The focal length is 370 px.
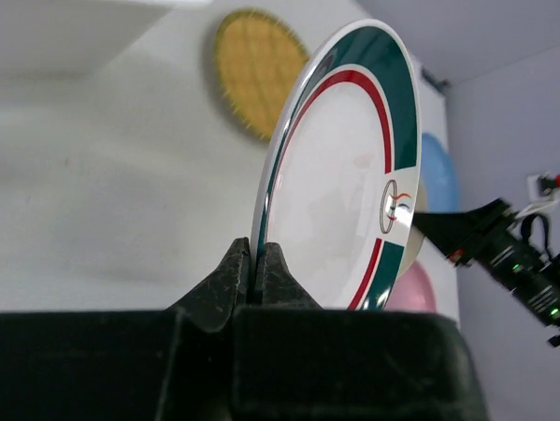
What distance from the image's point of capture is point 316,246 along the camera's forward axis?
0.210 metres

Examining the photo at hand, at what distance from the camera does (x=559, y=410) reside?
67.3 cm

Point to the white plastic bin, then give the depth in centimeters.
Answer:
[93,18], 21.5 centimeters

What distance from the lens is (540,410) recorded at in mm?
690

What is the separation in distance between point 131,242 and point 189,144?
121mm

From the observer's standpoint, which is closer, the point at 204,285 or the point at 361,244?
the point at 204,285

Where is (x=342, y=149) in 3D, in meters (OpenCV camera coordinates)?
(0.036, -0.035, 0.211)

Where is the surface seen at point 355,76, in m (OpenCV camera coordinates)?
(0.040, -0.070, 0.192)

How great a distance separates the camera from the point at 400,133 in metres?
0.245

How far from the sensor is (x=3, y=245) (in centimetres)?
26.8

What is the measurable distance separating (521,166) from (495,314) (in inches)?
12.64

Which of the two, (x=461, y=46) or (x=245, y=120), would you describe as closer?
(x=245, y=120)

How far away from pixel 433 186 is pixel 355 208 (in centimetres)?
58.0

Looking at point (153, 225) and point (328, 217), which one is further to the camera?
point (153, 225)

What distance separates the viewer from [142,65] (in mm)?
364

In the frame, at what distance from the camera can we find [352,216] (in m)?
0.238

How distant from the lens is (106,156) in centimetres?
32.7

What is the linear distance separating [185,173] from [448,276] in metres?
0.607
